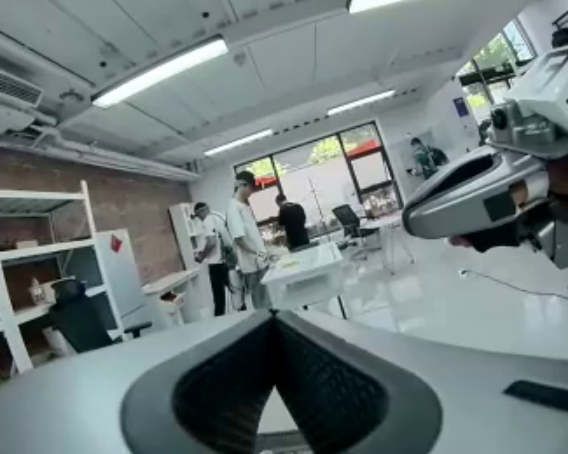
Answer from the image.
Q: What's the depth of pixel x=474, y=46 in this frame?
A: 3.08 meters.
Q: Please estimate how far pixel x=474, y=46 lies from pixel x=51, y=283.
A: Just about 6.00 meters.
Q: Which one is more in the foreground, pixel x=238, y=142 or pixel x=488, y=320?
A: Should be pixel x=488, y=320.
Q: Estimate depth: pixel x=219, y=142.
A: Pixel x=219, y=142 sits about 4.10 meters away.
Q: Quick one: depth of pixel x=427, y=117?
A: 3.97 meters or so.
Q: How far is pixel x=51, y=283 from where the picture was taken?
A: 1.56 meters from the camera.
